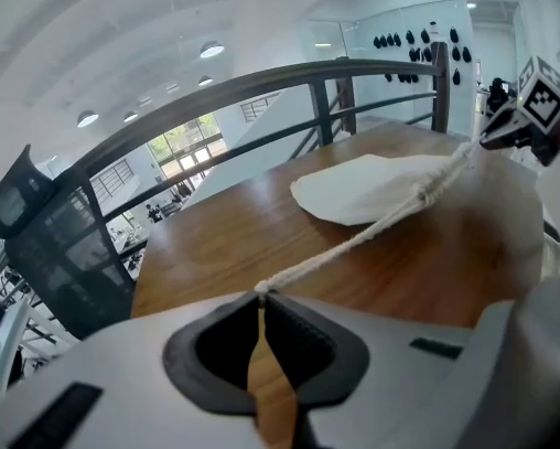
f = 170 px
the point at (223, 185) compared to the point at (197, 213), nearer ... the point at (197, 213)
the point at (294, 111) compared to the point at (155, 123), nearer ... the point at (155, 123)
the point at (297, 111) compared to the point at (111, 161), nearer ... the point at (111, 161)
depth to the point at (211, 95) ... 400 mm
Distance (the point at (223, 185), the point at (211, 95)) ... 1637 mm
